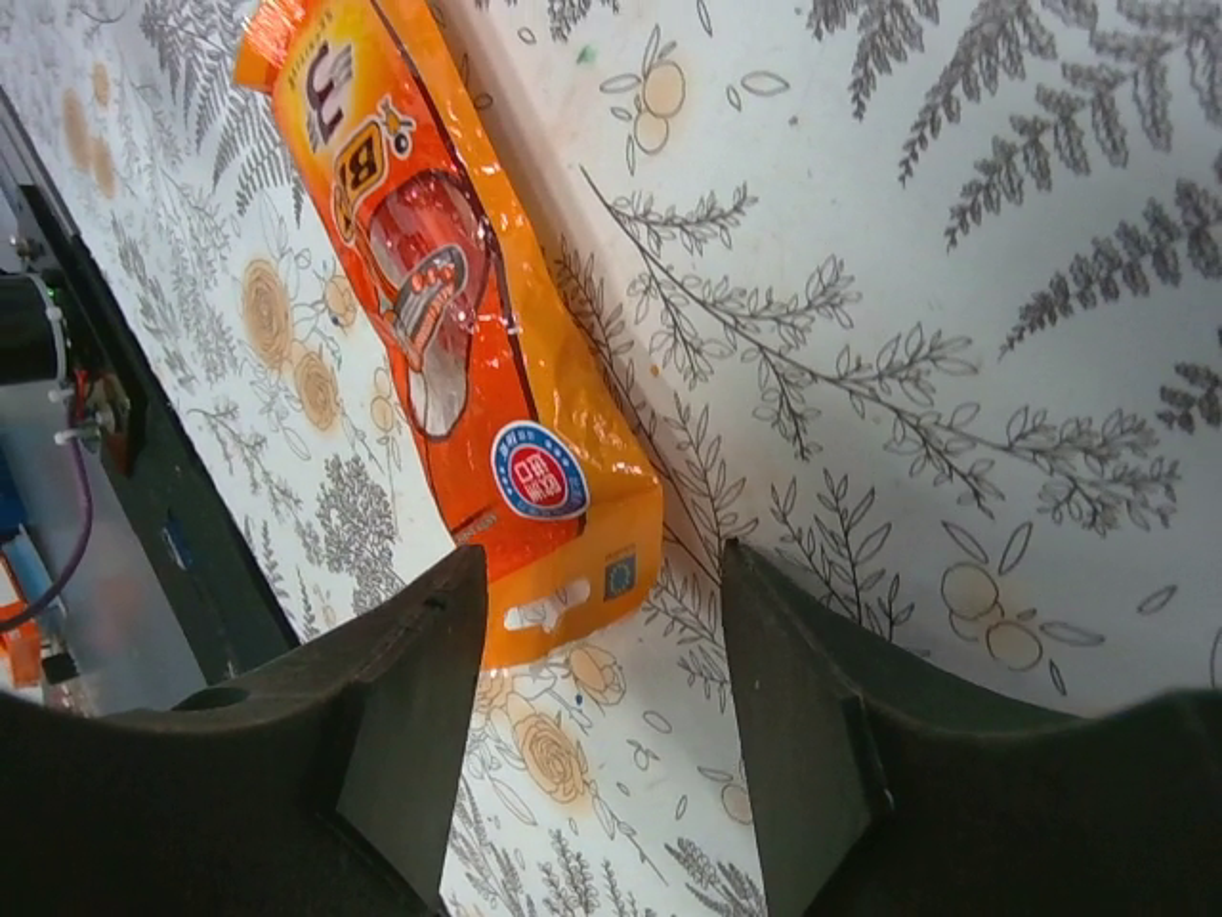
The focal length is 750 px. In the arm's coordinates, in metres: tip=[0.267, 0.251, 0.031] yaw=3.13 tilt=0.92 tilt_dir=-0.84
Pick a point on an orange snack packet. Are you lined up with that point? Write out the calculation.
Orange snack packet: pixel (541, 476)
Where the gripper would land if lowered straight down: (627, 554)
Gap right in the picture ≈ -0.015 m
Gap up in the picture ≈ 0.016 m
Picture right, in the arm's axes = (cos(yaw), sin(yaw)) = (cos(3.13), sin(3.13)) = (-1.000, 0.012)
Picture up, in the arm's axes = (-sin(yaw), cos(yaw)) = (-0.012, -1.000)
Move = gap right × picture right + gap up × picture up = -0.015 × (-1.000, 0.012) + 0.016 × (-0.012, -1.000) = (0.015, -0.016) m
New position = tip + move = (0.267, 0.251) + (0.015, -0.016) = (0.282, 0.235) m
Length of the move = √(0.015² + (-0.016)²) = 0.022 m
Lined up (within 0.02 m)? 0.022 ≥ 0.02, so no
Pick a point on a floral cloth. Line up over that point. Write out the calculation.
Floral cloth: pixel (884, 258)
Where the gripper would land if lowered straight down: (627, 554)
Gap right in the picture ≈ 0.044 m
Gap up in the picture ≈ 0.059 m
Picture right, in the arm's axes = (cos(yaw), sin(yaw)) = (cos(3.13), sin(3.13)) = (-1.000, 0.012)
Picture up, in the arm's axes = (-sin(yaw), cos(yaw)) = (-0.012, -1.000)
Move = gap right × picture right + gap up × picture up = 0.044 × (-1.000, 0.012) + 0.059 × (-0.012, -1.000) = (-0.045, -0.058) m
New position = tip + move = (0.267, 0.251) + (-0.045, -0.058) = (0.222, 0.193) m
Length of the move = √((-0.045)² + (-0.058)²) = 0.073 m
Lined up already (within 0.02 m)? 0.073 ≥ 0.02, so no
